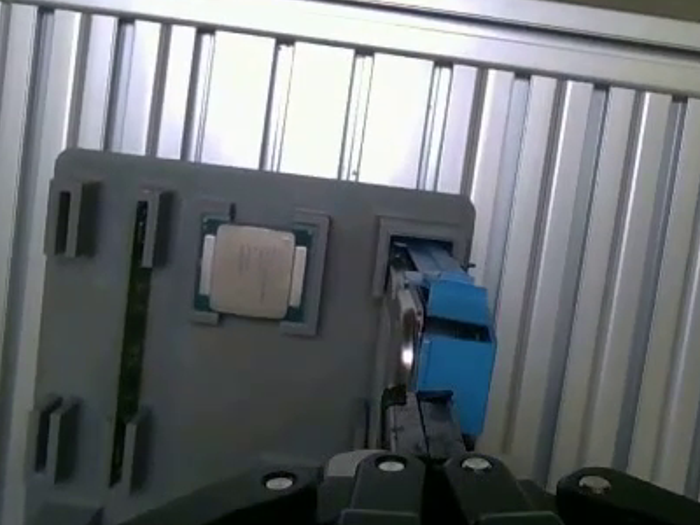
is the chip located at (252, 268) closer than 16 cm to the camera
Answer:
no
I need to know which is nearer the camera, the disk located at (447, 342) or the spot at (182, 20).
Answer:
the disk located at (447, 342)
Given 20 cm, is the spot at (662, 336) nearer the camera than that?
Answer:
no
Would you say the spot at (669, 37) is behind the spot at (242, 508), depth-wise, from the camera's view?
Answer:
yes
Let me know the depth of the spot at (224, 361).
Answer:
approx. 34.4 cm
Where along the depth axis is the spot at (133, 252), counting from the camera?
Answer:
approx. 31.3 cm
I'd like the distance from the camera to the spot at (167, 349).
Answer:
approx. 34.4 cm
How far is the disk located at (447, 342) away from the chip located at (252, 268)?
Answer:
approx. 15.5 cm
